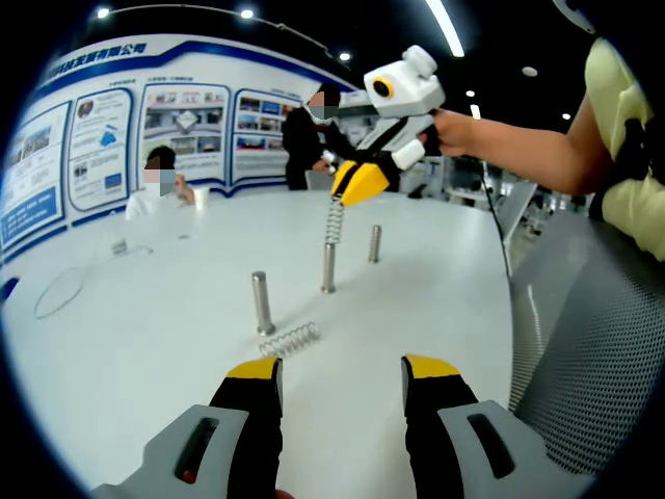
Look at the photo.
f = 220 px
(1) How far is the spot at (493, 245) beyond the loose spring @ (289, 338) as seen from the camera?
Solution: 31.7 centimeters
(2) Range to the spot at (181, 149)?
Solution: 151.5 centimeters
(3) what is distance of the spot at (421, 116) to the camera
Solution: 18.8 centimeters
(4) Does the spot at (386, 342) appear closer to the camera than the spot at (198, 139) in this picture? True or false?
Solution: true
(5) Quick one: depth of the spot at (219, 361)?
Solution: 14.4 centimeters
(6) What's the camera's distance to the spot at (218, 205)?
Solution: 82.2 centimeters
